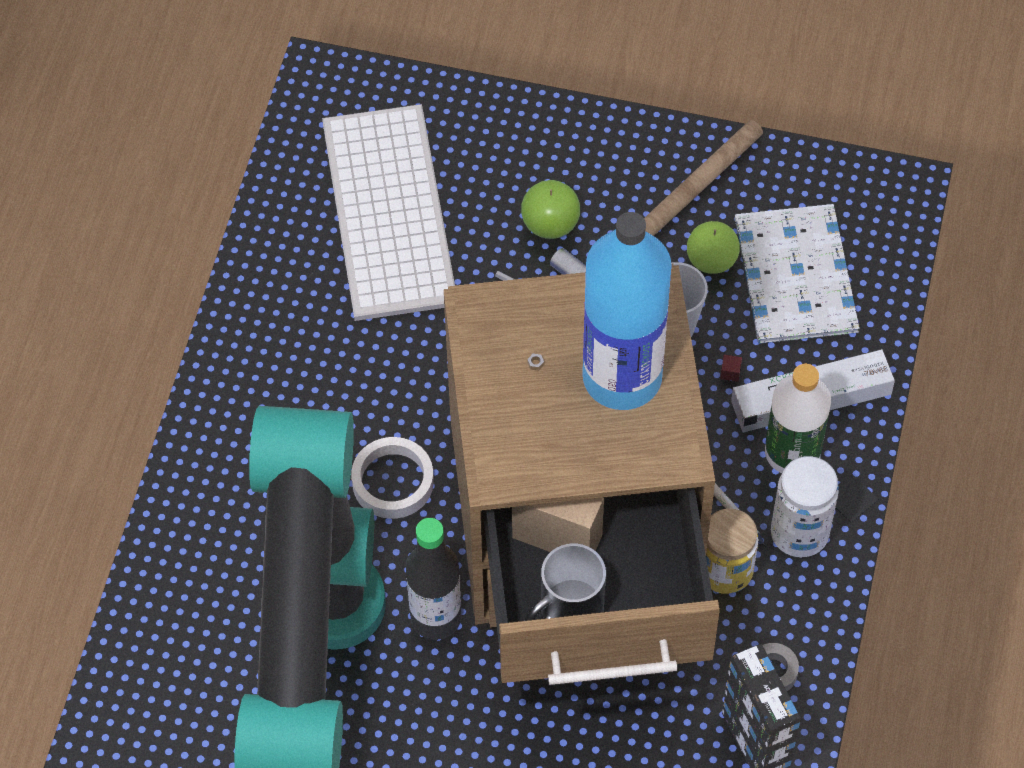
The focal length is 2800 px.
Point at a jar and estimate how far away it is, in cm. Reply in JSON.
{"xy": [804, 506], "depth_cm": 320.4}
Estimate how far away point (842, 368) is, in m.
3.402
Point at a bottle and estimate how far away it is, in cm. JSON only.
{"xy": [625, 315], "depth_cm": 288.9}
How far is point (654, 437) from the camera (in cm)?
305.1
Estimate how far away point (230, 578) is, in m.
3.312
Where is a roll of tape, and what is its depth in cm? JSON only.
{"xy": [388, 449], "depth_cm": 337.9}
